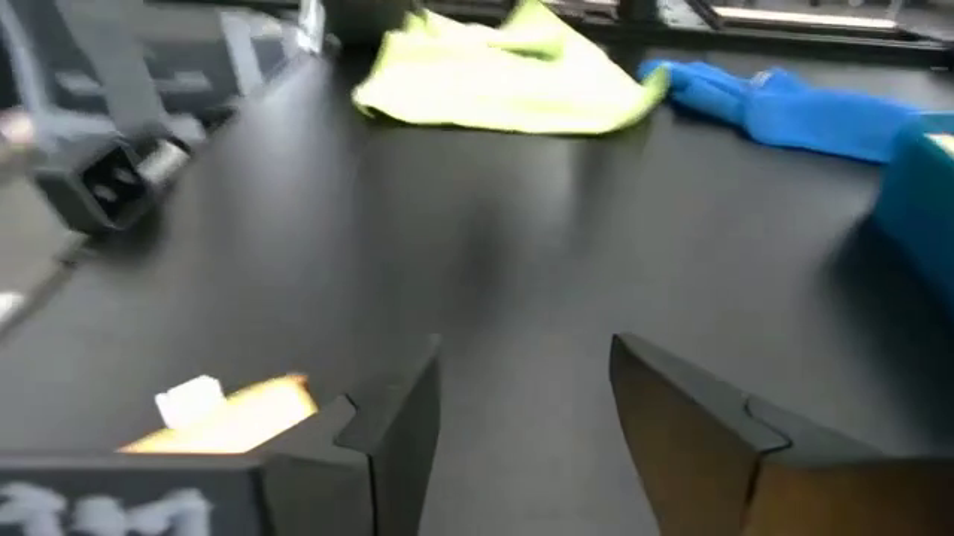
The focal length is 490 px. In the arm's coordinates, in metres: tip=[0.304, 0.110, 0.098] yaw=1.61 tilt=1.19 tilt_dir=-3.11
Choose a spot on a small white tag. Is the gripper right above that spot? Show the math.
Small white tag: at (194, 399)
Spot straight below the gripper: (505, 525)
Gap right in the picture ≈ -0.134 m
Gap up in the picture ≈ 0.048 m
Picture right, in the arm's axes = (cos(yaw), sin(yaw)) = (cos(1.61), sin(1.61)) = (-0.039, 0.999)
Picture up, in the arm's axes = (-sin(yaw), cos(yaw)) = (-0.999, -0.039)
Move = gap right × picture right + gap up × picture up = -0.134 × (-0.039, 0.999) + 0.048 × (-0.999, -0.039) = (-0.043, -0.136) m
New position = tip + move = (0.304, 0.110) + (-0.043, -0.136) = (0.261, -0.026) m
Length of the move = √((-0.043)² + (-0.136)²) = 0.143 m
Lined up (within 0.02 m)? 0.143 ≥ 0.02, so no
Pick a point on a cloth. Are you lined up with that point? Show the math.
Cloth: at (836, 121)
Spot straight below the gripper: (505, 525)
Gap right in the picture ≈ 0.282 m
Gap up in the picture ≈ 0.302 m
Picture right, in the arm's axes = (cos(yaw), sin(yaw)) = (cos(1.61), sin(1.61)) = (-0.039, 0.999)
Picture up, in the arm's axes = (-sin(yaw), cos(yaw)) = (-0.999, -0.039)
Move = gap right × picture right + gap up × picture up = 0.282 × (-0.039, 0.999) + 0.302 × (-0.999, -0.039) = (-0.313, 0.270) m
New position = tip + move = (0.304, 0.110) + (-0.313, 0.270) = (-0.009, 0.380) m
Length of the move = √((-0.313)² + 0.270²) = 0.413 m
Lined up (within 0.02 m)? 0.413 ≥ 0.02, so no
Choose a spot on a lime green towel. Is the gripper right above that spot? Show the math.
Lime green towel: at (517, 76)
Spot straight below the gripper: (505, 525)
Gap right in the picture ≈ 0.026 m
Gap up in the picture ≈ 0.388 m
Picture right, in the arm's axes = (cos(yaw), sin(yaw)) = (cos(1.61), sin(1.61)) = (-0.039, 0.999)
Picture up, in the arm's axes = (-sin(yaw), cos(yaw)) = (-0.999, -0.039)
Move = gap right × picture right + gap up × picture up = 0.026 × (-0.039, 0.999) + 0.388 × (-0.999, -0.039) = (-0.389, 0.011) m
New position = tip + move = (0.304, 0.110) + (-0.389, 0.011) = (-0.085, 0.121) m
Length of the move = √((-0.389)² + 0.011²) = 0.389 m
Lined up (within 0.02 m)? 0.389 ≥ 0.02, so no
